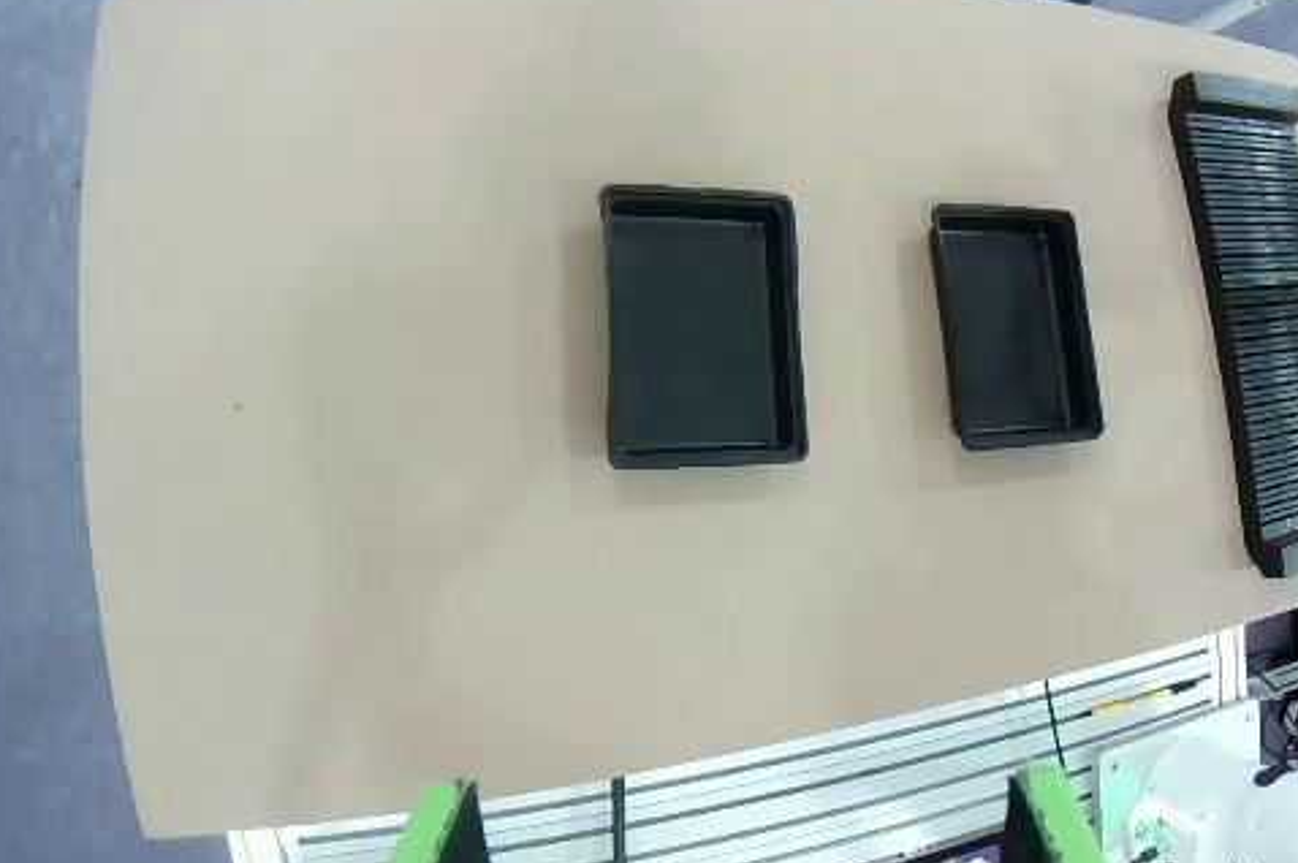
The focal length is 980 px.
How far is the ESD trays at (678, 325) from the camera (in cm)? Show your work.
Physical size: about 13.0 cm
Edges: (609, 327), (796, 323)
Apparent size = sqrt((796 - 609)^2 + (327 - 323)^2) = 187 px
Distance = focal length * physical size / apparent size = 980 * 13.0 / 187 = 68.1 cm
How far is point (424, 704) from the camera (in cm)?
60.6
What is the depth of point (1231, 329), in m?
0.82
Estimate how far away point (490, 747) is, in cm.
61.9
